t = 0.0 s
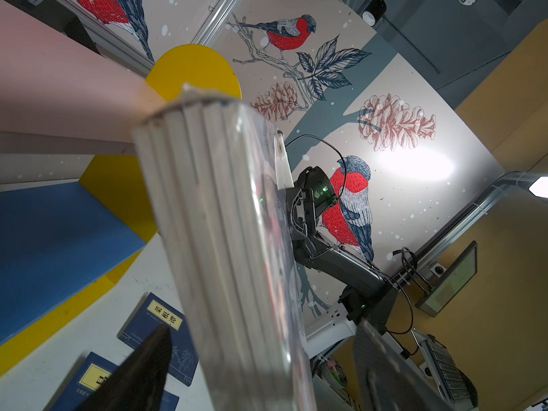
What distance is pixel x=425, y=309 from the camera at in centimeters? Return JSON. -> {"estimate_cm": 74.7}
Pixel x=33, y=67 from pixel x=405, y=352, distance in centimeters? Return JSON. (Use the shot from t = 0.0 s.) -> {"estimate_cm": 106.8}
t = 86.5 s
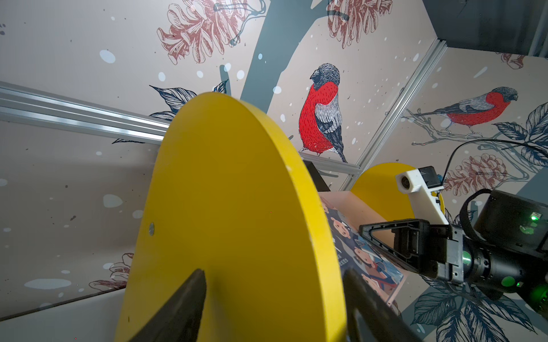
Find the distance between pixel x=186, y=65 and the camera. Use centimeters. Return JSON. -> {"estimate_cm": 33.6}
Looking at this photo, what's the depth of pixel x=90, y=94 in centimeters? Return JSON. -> {"estimate_cm": 28.1}
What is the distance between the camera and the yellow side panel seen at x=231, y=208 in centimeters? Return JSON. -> {"estimate_cm": 9.8}
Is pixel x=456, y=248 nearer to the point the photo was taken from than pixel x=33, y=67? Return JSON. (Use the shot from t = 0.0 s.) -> {"estimate": false}
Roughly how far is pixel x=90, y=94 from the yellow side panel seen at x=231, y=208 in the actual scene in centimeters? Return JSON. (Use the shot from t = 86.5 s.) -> {"estimate_cm": 32.9}
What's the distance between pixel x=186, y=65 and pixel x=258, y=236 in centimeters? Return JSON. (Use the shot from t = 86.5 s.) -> {"estimate_cm": 34.9}
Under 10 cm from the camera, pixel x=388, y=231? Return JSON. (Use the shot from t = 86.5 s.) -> {"estimate": false}
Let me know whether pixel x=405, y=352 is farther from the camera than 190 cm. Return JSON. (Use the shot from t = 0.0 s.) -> {"estimate": false}
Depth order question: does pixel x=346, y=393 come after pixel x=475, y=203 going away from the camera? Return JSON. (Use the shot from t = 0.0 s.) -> {"estimate": true}
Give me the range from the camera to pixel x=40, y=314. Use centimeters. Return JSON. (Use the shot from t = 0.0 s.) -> {"estimate_cm": 28.2}
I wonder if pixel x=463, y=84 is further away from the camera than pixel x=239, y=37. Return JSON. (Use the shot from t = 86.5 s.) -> {"estimate": true}
